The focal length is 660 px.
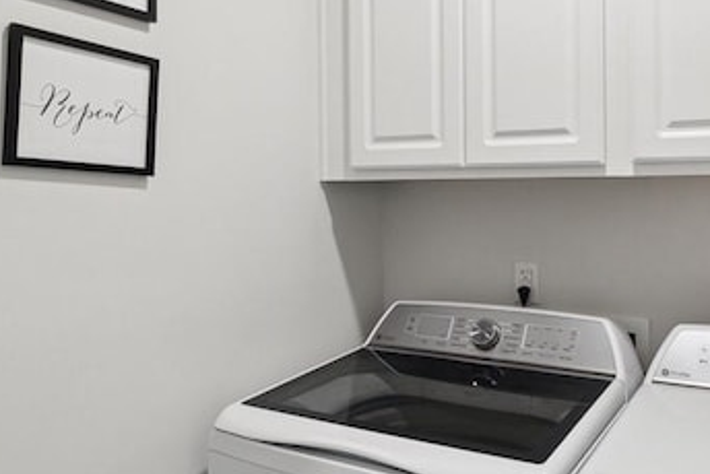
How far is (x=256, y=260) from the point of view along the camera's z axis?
1.57 m

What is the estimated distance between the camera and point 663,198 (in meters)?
1.64

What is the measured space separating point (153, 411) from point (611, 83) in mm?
1162

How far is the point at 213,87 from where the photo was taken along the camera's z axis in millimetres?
1452

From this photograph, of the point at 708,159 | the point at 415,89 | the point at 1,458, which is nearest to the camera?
the point at 1,458

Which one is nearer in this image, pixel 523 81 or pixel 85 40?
pixel 85 40

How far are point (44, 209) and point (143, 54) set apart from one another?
356mm

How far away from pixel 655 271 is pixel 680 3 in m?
0.67

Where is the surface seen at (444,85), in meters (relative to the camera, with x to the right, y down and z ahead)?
(0.22, -0.37, 1.59)

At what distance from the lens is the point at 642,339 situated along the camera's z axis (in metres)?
1.67

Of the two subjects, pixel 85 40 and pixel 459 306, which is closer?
pixel 85 40

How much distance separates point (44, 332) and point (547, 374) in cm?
105

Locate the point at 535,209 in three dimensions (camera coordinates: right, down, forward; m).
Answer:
(0.51, -0.08, 1.82)

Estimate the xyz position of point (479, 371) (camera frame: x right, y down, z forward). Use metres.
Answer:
(0.30, 0.32, 1.55)

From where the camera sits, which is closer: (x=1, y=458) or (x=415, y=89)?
(x=1, y=458)

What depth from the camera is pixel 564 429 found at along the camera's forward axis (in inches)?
45.3

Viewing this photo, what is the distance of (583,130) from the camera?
1.42 m

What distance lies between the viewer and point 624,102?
1371 mm

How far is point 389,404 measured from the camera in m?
1.36

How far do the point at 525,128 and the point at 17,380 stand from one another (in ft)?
3.68

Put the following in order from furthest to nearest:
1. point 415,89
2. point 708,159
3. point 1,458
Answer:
point 415,89 > point 708,159 > point 1,458

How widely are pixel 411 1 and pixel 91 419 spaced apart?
46.2 inches

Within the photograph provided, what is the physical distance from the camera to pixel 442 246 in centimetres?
197
